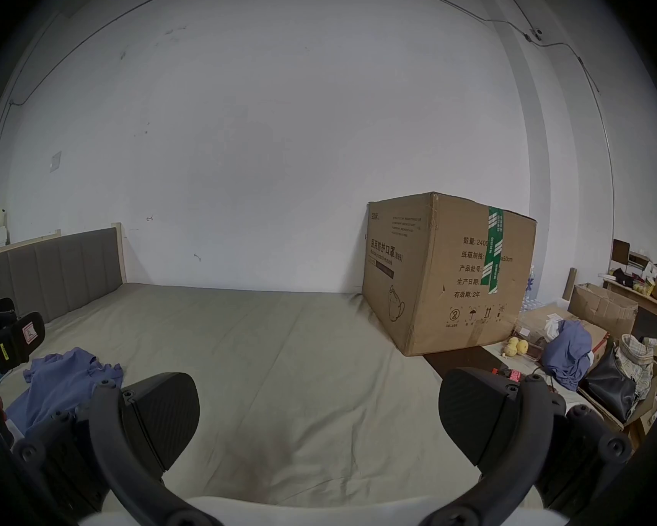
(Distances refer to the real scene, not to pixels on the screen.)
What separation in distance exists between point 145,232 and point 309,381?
4.139 ft

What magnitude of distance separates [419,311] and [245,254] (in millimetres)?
896

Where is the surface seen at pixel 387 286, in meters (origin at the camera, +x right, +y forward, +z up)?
(0.234, 0.834, -0.092)

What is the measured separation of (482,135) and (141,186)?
2.214m

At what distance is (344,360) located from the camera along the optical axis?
59.8 cm

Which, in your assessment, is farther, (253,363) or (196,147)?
(196,147)

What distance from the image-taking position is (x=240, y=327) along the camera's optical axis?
2.376 feet

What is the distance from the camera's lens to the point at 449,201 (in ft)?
1.751

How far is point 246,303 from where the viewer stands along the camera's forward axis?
95.0 centimetres

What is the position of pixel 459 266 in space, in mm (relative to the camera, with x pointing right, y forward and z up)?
(391, 575, -9)

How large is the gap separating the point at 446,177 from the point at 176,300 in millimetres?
1623

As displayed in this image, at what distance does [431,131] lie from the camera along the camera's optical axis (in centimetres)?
105.4

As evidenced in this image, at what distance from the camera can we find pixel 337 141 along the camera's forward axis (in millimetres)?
1031

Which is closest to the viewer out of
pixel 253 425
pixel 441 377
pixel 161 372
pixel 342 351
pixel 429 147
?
pixel 253 425

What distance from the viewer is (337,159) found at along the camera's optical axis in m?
1.054

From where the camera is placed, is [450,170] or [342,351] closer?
[342,351]

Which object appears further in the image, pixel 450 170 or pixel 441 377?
pixel 450 170

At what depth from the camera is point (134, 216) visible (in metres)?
0.962

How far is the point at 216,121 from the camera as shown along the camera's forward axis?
3.034ft

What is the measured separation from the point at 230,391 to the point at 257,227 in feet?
2.739

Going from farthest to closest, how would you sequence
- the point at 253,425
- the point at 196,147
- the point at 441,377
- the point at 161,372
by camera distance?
the point at 196,147 > the point at 441,377 > the point at 161,372 > the point at 253,425

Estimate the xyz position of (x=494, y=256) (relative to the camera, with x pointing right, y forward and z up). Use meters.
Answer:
(0.547, 0.583, 0.022)

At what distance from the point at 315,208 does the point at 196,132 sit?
81.5 cm
